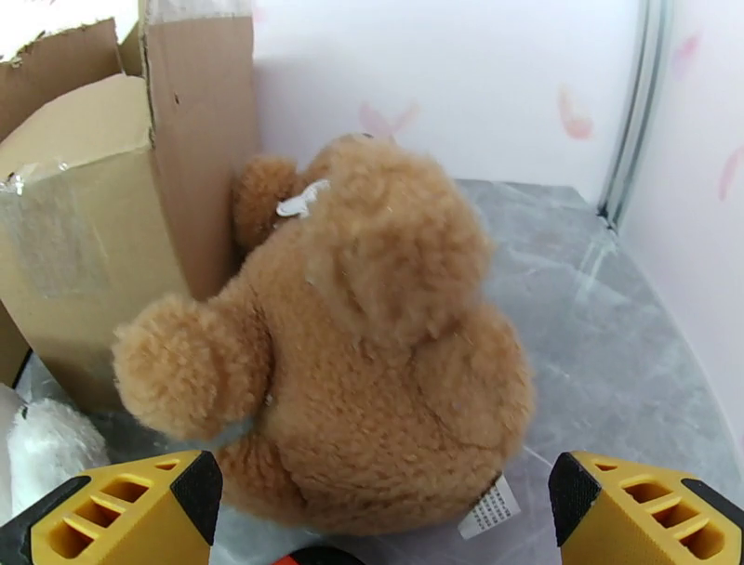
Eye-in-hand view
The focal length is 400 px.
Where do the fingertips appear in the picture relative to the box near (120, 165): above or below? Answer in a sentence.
The fingertips appear below the box near (120, 165) in the picture.
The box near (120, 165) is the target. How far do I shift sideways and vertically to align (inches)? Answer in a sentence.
Shift 3.7 inches left and 2.8 inches up.
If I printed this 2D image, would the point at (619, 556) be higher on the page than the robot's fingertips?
No.
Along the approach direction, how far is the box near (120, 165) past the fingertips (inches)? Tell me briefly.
2.2 inches along the approach axis.
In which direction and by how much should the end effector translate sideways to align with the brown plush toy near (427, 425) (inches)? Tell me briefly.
0.4 inches right or so.
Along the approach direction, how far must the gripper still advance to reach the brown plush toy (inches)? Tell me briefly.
1.0 inches along the approach axis.
